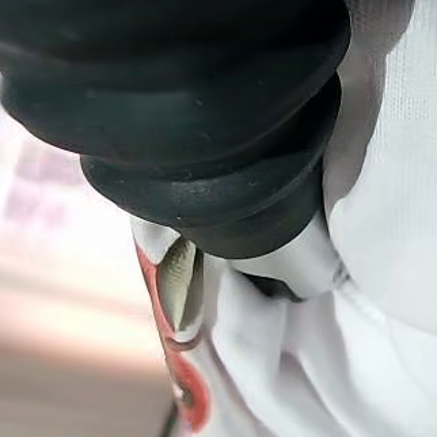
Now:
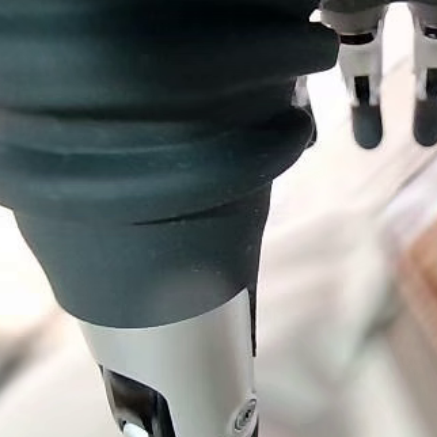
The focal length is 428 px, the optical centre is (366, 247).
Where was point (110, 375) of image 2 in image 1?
on the gripper
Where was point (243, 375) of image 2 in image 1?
on the gripper
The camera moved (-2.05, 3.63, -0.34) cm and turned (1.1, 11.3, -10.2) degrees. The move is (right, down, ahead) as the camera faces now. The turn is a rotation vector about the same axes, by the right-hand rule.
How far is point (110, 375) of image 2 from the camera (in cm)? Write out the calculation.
In image 1: it moves with the camera, so can't triangulate
Depth ≈ 6.9 cm
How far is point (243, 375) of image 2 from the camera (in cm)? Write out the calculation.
In image 1: it moves with the camera, so can't triangulate
Depth ≈ 7.9 cm
